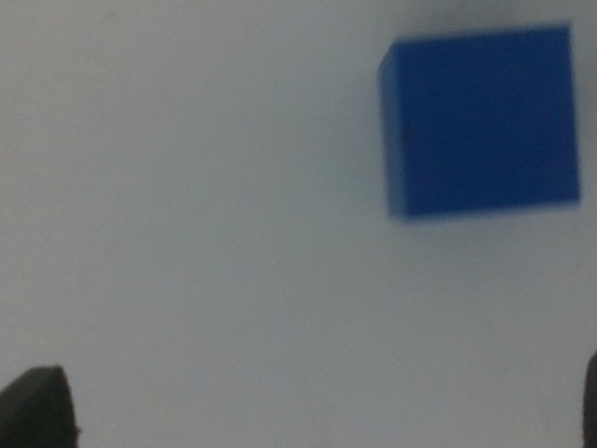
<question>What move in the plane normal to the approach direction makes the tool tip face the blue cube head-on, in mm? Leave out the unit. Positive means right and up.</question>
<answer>(42, 16)</answer>
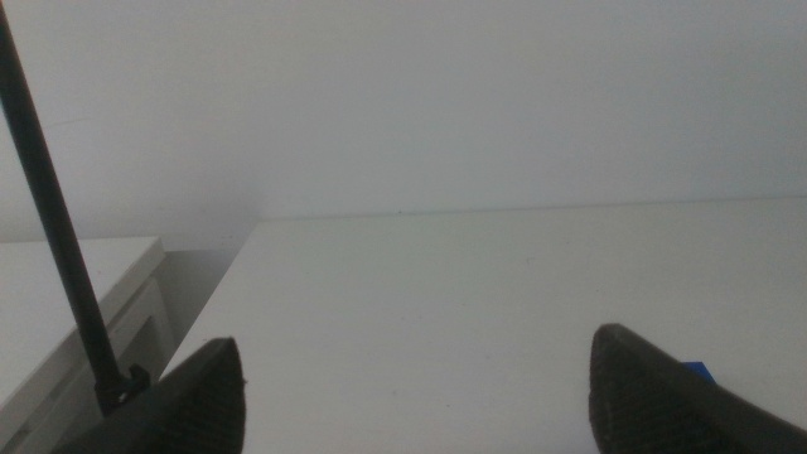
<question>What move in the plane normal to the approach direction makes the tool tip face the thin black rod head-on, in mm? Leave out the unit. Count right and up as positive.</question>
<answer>(-261, 12)</answer>
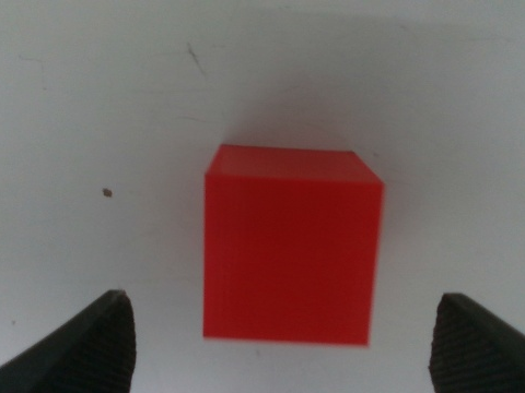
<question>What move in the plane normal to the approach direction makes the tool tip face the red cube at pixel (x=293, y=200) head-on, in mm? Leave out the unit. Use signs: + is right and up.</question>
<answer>(4, 25)</answer>
